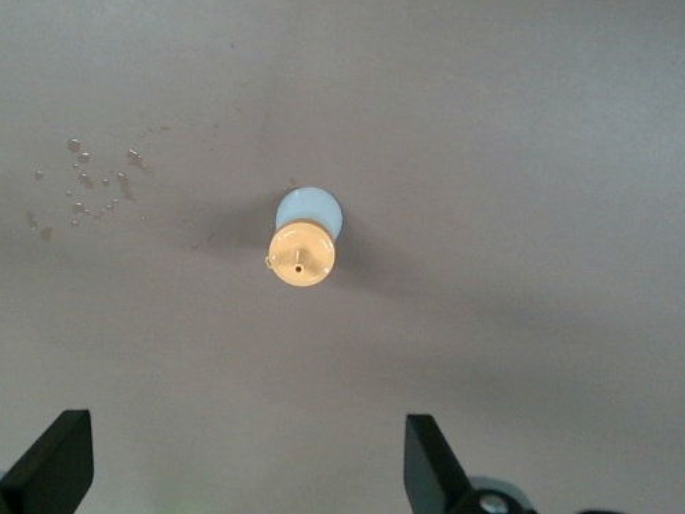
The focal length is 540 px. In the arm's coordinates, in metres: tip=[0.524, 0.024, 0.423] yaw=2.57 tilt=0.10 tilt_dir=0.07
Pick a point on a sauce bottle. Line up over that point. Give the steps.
Sauce bottle: at (304, 241)
Going straight down, the gripper lands at: (298, 246)
Gap right in the picture ≈ 0.005 m
Gap up in the picture ≈ 0.005 m
Picture right, in the arm's axes = (cos(yaw), sin(yaw)) = (cos(2.57), sin(2.57)) = (-0.841, 0.541)
Picture up, in the arm's axes = (-sin(yaw), cos(yaw)) = (-0.541, -0.841)
Move = gap right * picture right + gap up * picture up = 0.005 * (-0.841, 0.541) + 0.005 * (-0.541, -0.841) = (-0.007, -0.001) m
New position = tip + move = (0.524, 0.024) + (-0.007, -0.001) = (0.517, 0.023) m
Length of the move = sqrt((-0.007)^2 + (-0.001)^2) = 0.007 m
Lined up to begin with (within 0.02 m)? 0.007 < 0.02, so yes
